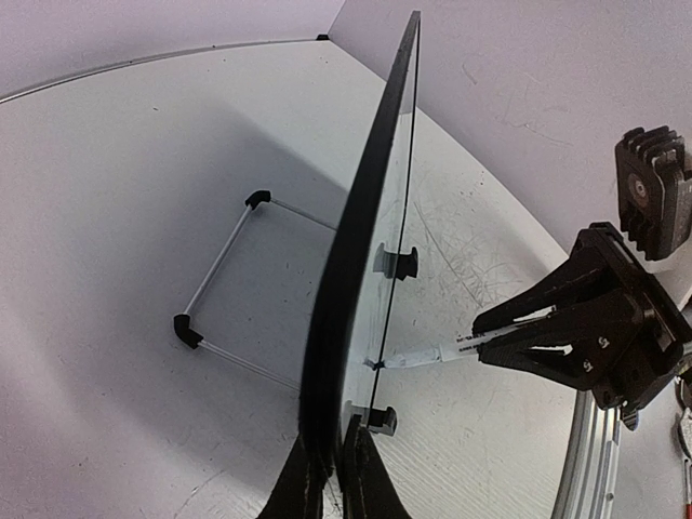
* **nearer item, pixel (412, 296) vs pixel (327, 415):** pixel (327, 415)
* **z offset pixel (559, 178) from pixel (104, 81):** 255 millimeters
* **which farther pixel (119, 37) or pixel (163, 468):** pixel (119, 37)
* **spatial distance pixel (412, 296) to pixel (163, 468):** 267 millimeters
